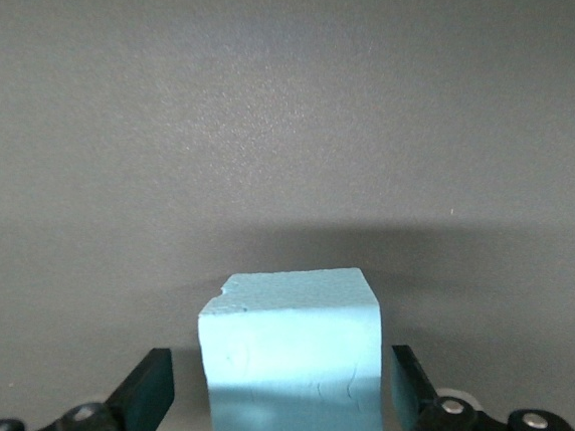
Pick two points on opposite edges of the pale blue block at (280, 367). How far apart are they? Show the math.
True span ≈ 5.3 cm
Edge pixels: (205, 369), (380, 365)
Span in the image = √((380 - 205)² + (369 - 365)²) = 175 px
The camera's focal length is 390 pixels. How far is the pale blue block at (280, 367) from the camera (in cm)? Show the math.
Distance = focal length × true span / span in the image = 390 × 5.3 / 175 = 11.8 cm
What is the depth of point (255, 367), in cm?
11.8
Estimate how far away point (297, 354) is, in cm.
11.7
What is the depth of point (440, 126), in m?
0.163
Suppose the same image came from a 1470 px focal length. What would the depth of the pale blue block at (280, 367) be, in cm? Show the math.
Distance = focal length × true span / span in the image = 1470 × 5.3 / 175 = 44.5 cm
